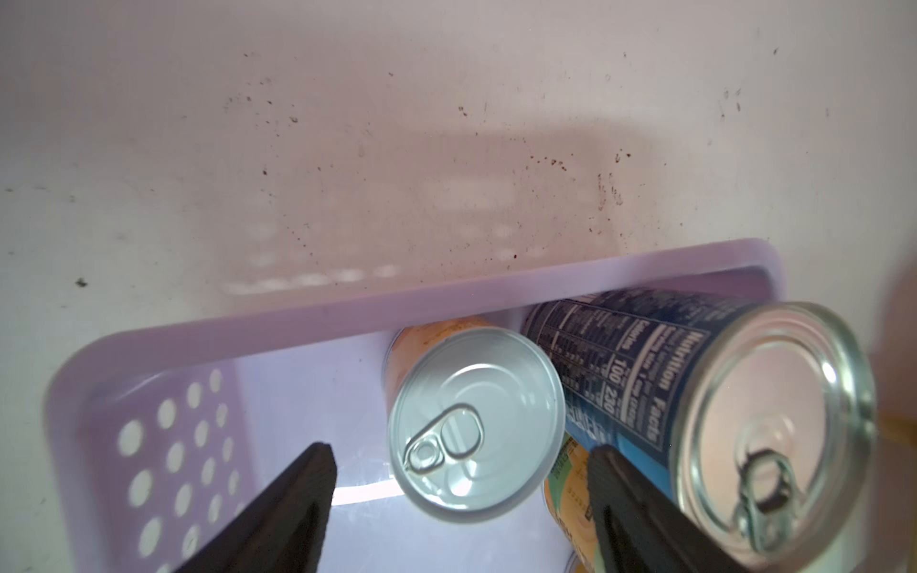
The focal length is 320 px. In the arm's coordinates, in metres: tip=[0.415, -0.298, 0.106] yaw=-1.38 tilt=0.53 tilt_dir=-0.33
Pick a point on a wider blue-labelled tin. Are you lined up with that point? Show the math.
Wider blue-labelled tin: pixel (724, 388)
Spot straight below the gripper: (438, 420)
Offset right in the picture ≈ 0.078 m
Offset up in the picture ≈ 0.020 m
Picture right, in the arm's axes = (cos(yaw), sin(yaw)) = (cos(-1.38), sin(-1.38)) = (0.190, -0.982)
Picture up, in the arm's axes = (-sin(yaw), cos(yaw)) = (0.982, 0.190)
Move = offset right * picture right + offset up * picture up = 0.078 * (0.190, -0.982) + 0.020 * (0.982, 0.190) = (0.034, -0.073) m
New position = tip + move = (0.415, -0.298) + (0.034, -0.073) = (0.449, -0.371) m
Distance to move = sqrt(0.034^2 + (-0.073)^2) = 0.081 m
Lined up (within 0.02 m)? 0.081 >= 0.02, so no
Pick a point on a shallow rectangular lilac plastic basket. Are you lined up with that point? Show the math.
Shallow rectangular lilac plastic basket: pixel (176, 424)
Spot straight below the gripper: (438, 420)
Offset right in the picture ≈ -0.089 m
Offset up in the picture ≈ 0.005 m
Picture right, in the arm's axes = (cos(yaw), sin(yaw)) = (cos(-1.38), sin(-1.38)) = (0.190, -0.982)
Picture up, in the arm's axes = (-sin(yaw), cos(yaw)) = (0.982, 0.190)
Move = offset right * picture right + offset up * picture up = -0.089 * (0.190, -0.982) + 0.005 * (0.982, 0.190) = (-0.012, 0.088) m
New position = tip + move = (0.415, -0.298) + (-0.012, 0.088) = (0.403, -0.210) m
Distance to move = sqrt((-0.012)^2 + 0.088^2) = 0.089 m
Lined up (within 0.02 m)? 0.089 >= 0.02, so no
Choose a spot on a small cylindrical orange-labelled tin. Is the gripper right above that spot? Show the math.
Small cylindrical orange-labelled tin: pixel (565, 484)
Spot straight below the gripper: (438, 420)
Offset right in the picture ≈ 0.084 m
Offset up in the picture ≈ -0.062 m
Picture right, in the arm's axes = (cos(yaw), sin(yaw)) = (cos(-1.38), sin(-1.38)) = (0.190, -0.982)
Picture up, in the arm's axes = (-sin(yaw), cos(yaw)) = (0.982, 0.190)
Move = offset right * picture right + offset up * picture up = 0.084 * (0.190, -0.982) + (-0.062) * (0.982, 0.190) = (-0.045, -0.094) m
New position = tip + move = (0.415, -0.298) + (-0.045, -0.094) = (0.370, -0.392) m
Distance to move = sqrt((-0.045)^2 + (-0.094)^2) = 0.104 m
Lined up (within 0.02 m)? 0.104 >= 0.02, so no
